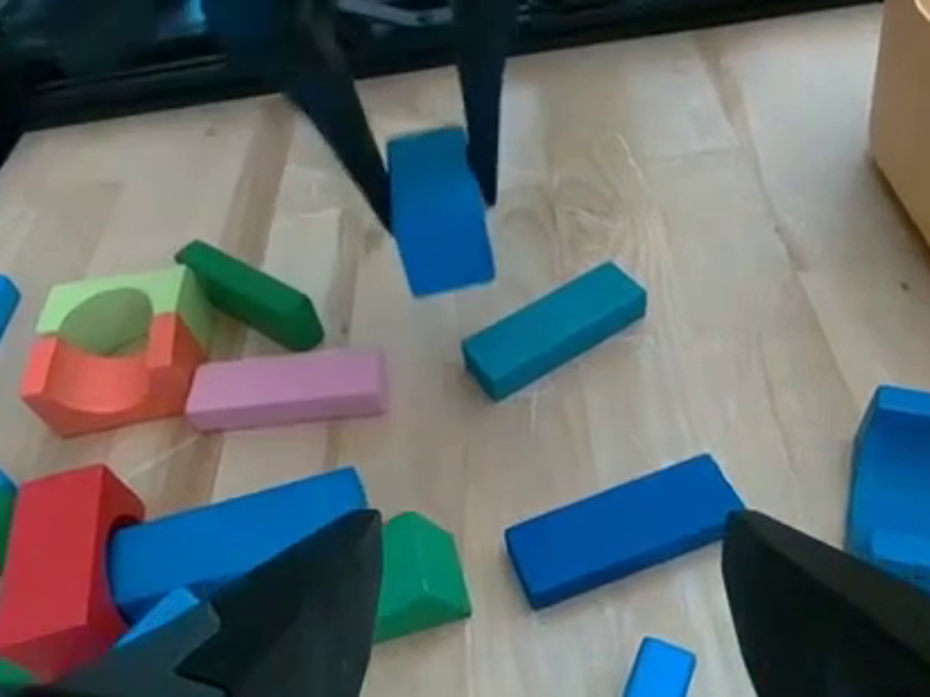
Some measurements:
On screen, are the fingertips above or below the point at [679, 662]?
In the photo, the fingertips are above the point at [679, 662].
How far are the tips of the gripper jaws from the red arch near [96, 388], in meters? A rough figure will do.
0.25 m in a straight line.
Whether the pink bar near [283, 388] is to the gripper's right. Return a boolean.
False
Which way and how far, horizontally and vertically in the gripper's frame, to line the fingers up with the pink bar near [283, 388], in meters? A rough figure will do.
The gripper should go 0.09 m left and 0.04 m down.
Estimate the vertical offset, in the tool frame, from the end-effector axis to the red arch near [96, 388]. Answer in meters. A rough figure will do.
Shift 0.04 m down.
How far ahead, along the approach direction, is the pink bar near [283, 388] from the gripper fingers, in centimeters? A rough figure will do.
About 17 cm along the axis.
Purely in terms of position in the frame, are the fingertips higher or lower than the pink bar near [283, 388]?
The fingertips are lower in the frame.
